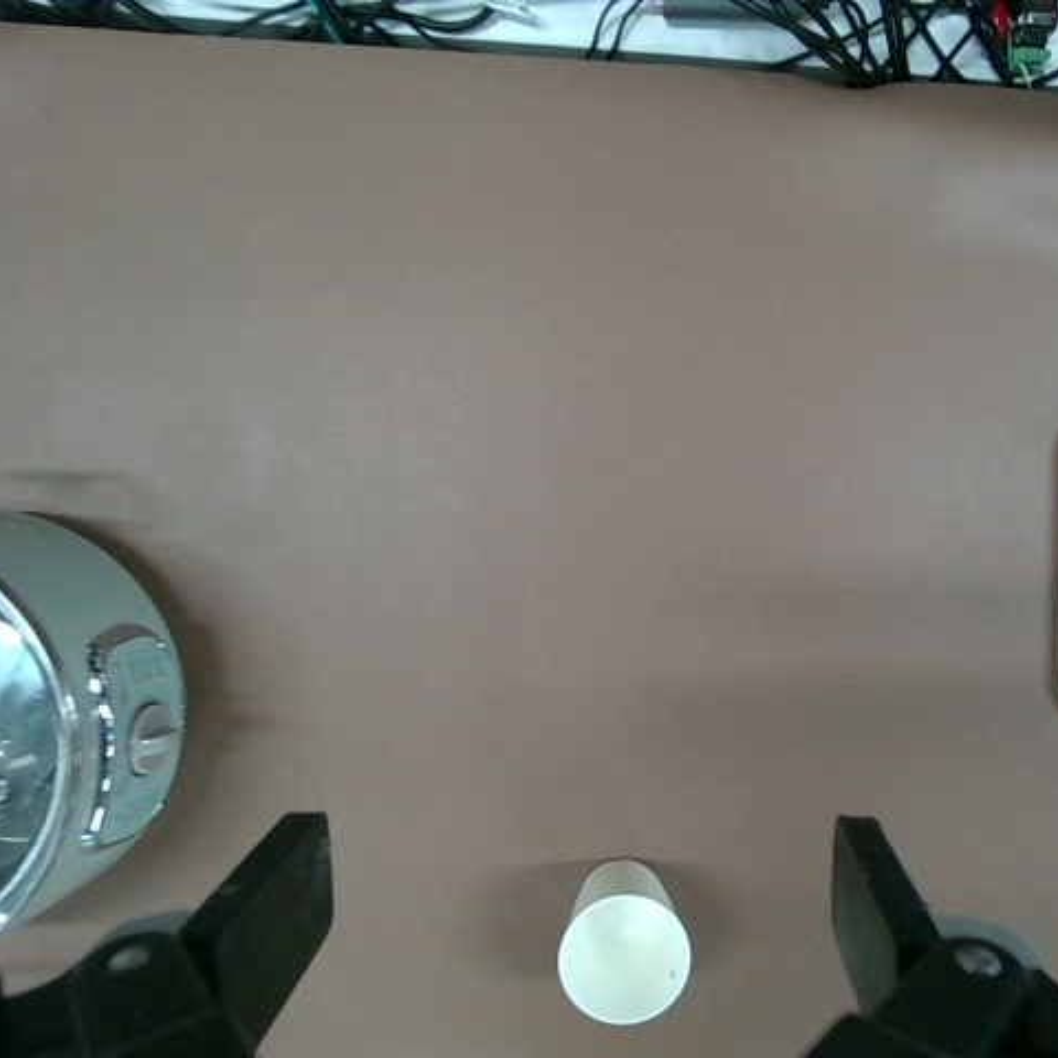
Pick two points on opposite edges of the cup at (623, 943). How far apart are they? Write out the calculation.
True size ≈ 7.5 cm
Edge pixels: (570, 923), (687, 967)
Size in the image = √((687 − 570)² + (967 − 923)²) = 125 px
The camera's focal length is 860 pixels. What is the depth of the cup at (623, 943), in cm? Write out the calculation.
Depth = focal length × true size / size in the image = 860 × 7.5 / 125 = 51.6 cm
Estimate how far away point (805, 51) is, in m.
0.585
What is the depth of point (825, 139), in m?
0.585
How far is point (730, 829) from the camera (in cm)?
58.4
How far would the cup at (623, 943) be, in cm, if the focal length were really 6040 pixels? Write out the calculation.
Depth = focal length × true size / size in the image = 6040 × 7.5 / 125 = 362.4 cm
